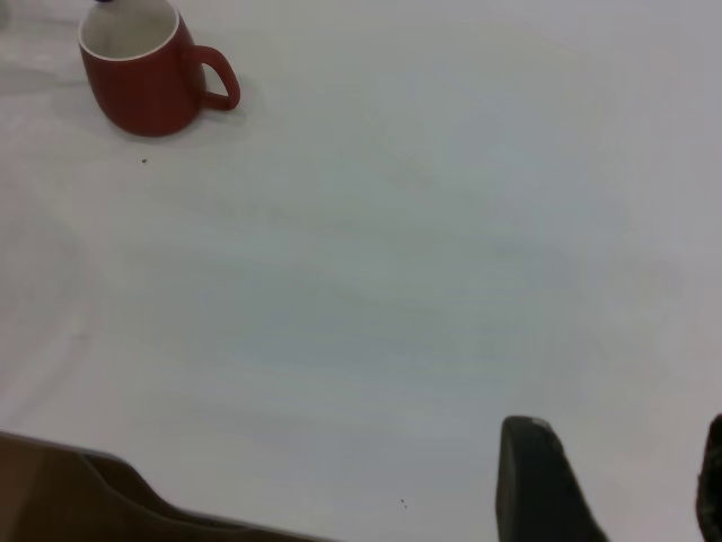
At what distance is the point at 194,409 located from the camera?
0.48m

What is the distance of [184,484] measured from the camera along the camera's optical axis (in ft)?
1.49

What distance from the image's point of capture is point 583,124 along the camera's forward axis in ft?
1.94

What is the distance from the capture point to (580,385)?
47.8 centimetres

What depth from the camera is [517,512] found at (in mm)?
94

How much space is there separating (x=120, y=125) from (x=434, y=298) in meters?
0.31

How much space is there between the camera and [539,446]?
0.361ft

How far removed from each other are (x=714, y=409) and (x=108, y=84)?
50.5 cm

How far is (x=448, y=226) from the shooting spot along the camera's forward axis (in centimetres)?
54.5

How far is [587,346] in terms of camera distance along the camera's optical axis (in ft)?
1.61

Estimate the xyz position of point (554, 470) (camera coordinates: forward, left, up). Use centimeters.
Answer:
(10.3, -3.0, -2.9)

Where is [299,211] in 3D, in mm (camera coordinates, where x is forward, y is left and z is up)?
(556, 45, 53)

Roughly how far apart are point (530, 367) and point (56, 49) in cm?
51.9

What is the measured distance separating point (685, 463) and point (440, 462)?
6.24 inches

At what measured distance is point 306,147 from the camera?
587mm

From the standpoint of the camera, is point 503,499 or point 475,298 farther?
point 475,298

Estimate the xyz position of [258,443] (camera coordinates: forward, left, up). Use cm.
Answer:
(46.5, 6.5, -11.2)

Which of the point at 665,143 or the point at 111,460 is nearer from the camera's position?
the point at 111,460

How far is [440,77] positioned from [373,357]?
10.97 inches

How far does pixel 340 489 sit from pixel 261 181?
0.26 meters

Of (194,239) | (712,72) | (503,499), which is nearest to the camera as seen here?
(503,499)

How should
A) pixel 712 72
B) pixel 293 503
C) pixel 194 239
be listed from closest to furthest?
1. pixel 293 503
2. pixel 194 239
3. pixel 712 72

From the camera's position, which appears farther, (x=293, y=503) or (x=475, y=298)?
(x=475, y=298)
